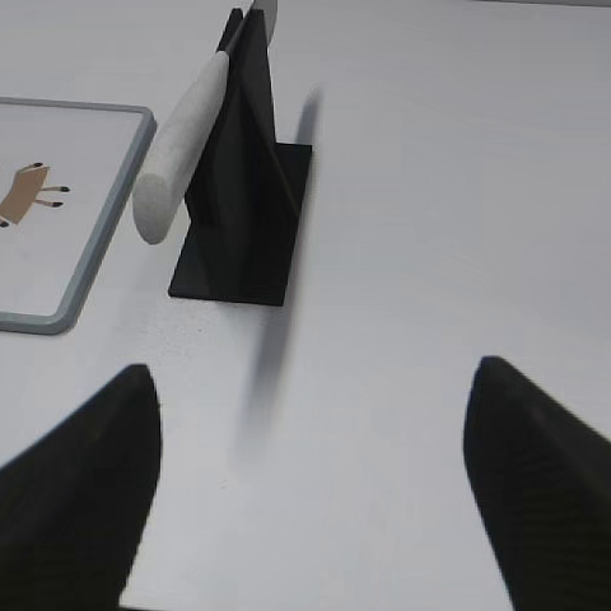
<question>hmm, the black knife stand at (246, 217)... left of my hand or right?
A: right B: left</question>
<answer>B</answer>
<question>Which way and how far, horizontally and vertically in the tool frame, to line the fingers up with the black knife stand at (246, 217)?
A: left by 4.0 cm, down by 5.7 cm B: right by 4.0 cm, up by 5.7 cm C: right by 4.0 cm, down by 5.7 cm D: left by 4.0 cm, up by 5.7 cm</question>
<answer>A</answer>
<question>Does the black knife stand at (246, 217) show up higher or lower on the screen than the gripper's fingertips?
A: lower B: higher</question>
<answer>B</answer>
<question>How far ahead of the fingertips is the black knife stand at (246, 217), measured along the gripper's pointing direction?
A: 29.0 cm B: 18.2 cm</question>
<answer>A</answer>
